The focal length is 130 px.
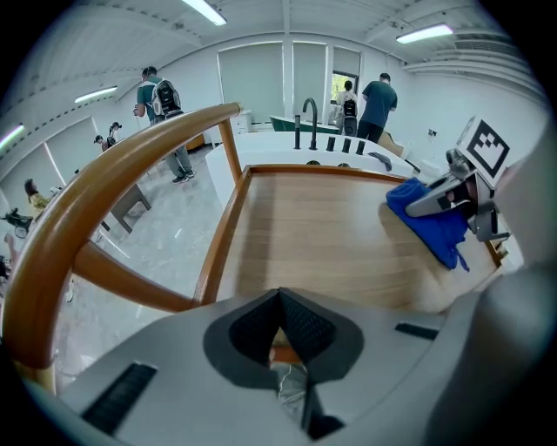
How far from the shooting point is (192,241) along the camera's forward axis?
99.2 cm

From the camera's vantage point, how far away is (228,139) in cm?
19.0

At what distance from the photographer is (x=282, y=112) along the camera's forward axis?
2797 mm

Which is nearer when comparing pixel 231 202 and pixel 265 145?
pixel 231 202

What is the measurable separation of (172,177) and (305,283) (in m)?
2.828

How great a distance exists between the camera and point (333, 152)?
0.702 m

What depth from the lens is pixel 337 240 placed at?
0.161 meters

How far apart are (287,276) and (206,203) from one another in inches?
58.09

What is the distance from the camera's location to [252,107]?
268.4 centimetres

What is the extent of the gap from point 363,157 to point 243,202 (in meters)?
0.851

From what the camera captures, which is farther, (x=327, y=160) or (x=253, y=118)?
(x=253, y=118)

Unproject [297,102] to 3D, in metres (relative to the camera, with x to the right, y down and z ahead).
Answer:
(0.478, -3.066, 2.596)

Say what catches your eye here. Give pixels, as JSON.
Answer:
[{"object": "cloth", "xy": [435, 223]}]

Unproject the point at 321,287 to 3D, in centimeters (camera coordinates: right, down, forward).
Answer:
(4.5, 6.5, 12.6)

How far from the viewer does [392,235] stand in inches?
6.29

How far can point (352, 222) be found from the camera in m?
0.179

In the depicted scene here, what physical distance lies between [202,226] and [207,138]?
3.388 m

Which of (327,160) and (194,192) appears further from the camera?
(194,192)
